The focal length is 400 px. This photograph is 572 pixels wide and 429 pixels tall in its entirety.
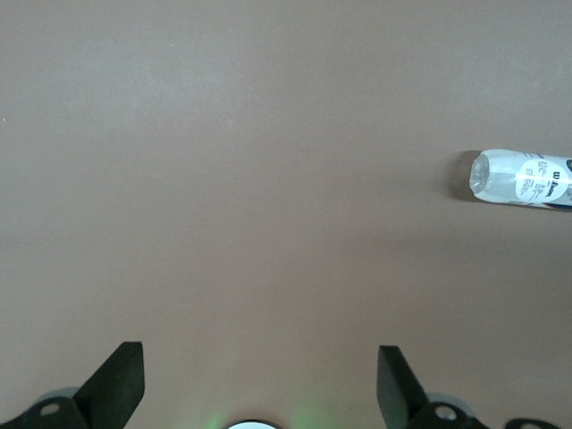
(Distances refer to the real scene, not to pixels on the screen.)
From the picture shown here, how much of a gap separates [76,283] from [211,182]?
293 mm

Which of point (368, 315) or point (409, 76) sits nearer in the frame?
point (409, 76)

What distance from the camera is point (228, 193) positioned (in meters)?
0.624

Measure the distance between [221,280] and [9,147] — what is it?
1.284ft

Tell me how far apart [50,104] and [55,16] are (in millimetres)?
124

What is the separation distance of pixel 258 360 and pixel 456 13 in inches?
24.42

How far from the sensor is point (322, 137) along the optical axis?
0.601 meters

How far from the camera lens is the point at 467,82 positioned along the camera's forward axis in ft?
1.892

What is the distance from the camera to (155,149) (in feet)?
2.008

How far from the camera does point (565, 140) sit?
59.1 cm

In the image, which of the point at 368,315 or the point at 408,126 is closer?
the point at 408,126

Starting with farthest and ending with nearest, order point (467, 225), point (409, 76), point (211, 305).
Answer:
point (211, 305) > point (467, 225) > point (409, 76)

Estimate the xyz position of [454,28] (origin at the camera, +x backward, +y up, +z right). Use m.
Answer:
(-0.561, 0.263, 0.238)

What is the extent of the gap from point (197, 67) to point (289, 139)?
171mm

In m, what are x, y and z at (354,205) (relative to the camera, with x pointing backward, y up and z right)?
(-0.622, 0.014, 0.106)

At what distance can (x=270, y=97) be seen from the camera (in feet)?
1.935

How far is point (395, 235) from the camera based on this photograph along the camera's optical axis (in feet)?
2.067

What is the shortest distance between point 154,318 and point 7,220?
0.941 ft

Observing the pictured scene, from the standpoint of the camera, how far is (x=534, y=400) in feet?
2.250

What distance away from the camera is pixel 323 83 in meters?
0.583

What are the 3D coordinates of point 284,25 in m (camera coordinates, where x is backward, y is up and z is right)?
(-0.567, 0.269, -0.002)

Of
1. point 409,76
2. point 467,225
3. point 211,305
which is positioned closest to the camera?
point 409,76

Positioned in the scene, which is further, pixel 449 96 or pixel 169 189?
pixel 169 189
